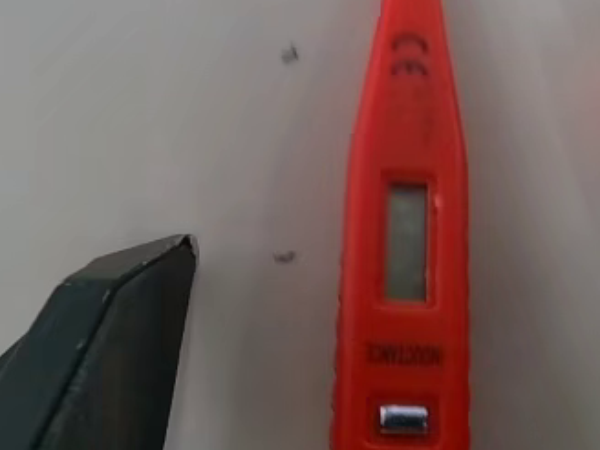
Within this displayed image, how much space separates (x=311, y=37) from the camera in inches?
4.62

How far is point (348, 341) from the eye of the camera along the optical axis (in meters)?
0.09

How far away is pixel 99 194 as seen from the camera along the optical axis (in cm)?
11.1

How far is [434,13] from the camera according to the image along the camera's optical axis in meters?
0.10

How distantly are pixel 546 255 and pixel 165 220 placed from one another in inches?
2.18

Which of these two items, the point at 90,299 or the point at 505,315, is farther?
the point at 505,315

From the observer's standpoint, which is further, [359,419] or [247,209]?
[247,209]

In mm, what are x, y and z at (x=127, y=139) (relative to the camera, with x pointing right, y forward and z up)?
(-26, 113, 13)

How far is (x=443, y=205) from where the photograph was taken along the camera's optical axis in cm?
9.1

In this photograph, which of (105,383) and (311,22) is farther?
(311,22)

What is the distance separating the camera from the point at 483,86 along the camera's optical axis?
112 millimetres

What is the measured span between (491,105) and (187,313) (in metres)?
0.06

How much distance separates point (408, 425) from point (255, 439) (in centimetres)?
2.2

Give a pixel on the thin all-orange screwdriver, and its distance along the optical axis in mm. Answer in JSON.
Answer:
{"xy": [399, 313], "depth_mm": 89}

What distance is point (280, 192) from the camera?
4.26 inches

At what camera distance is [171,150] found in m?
0.11

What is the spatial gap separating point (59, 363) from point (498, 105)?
7.5cm

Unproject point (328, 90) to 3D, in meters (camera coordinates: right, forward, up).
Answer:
(0.005, 0.114, 0.021)
